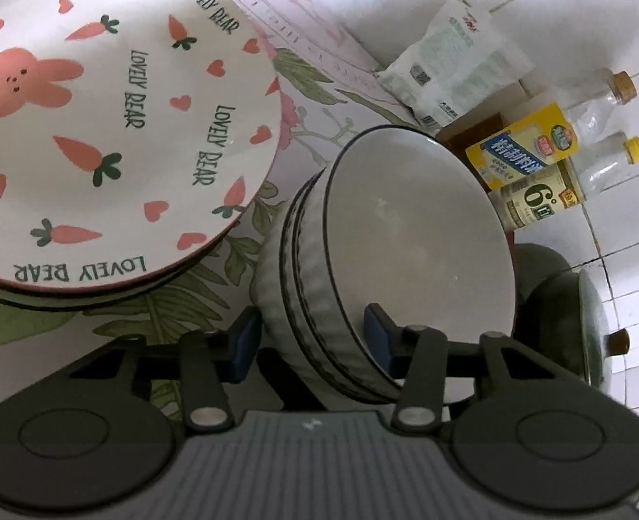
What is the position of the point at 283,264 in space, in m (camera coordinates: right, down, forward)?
(-0.014, 0.002, 0.132)

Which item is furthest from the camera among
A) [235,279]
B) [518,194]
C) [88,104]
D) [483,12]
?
[518,194]

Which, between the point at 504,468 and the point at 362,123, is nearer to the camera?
the point at 504,468

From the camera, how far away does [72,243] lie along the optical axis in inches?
4.20

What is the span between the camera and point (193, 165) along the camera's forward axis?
15.4 centimetres

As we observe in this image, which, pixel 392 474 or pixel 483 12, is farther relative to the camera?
pixel 483 12

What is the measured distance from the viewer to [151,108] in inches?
5.81

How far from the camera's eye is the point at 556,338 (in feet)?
1.213

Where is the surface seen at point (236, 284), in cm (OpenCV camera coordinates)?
(-4.4, 1.3, 18.4)

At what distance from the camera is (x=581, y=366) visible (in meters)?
0.331

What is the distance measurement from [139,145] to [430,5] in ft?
1.115

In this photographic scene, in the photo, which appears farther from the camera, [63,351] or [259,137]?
[259,137]

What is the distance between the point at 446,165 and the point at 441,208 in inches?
0.96

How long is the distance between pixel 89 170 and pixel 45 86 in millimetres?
52

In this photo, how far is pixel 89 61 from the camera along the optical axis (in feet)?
0.419

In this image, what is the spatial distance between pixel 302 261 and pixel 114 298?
0.069 m

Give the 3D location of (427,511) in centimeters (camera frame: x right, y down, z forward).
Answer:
(1.6, 3.7, 4.0)

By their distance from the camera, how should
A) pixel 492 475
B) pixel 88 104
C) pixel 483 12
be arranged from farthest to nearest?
pixel 483 12
pixel 88 104
pixel 492 475

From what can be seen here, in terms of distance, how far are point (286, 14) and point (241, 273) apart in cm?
25.7

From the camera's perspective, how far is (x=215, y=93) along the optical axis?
6.67 inches

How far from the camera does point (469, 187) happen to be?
0.177 m

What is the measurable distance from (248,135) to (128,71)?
0.241 ft

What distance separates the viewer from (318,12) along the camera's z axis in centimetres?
31.9
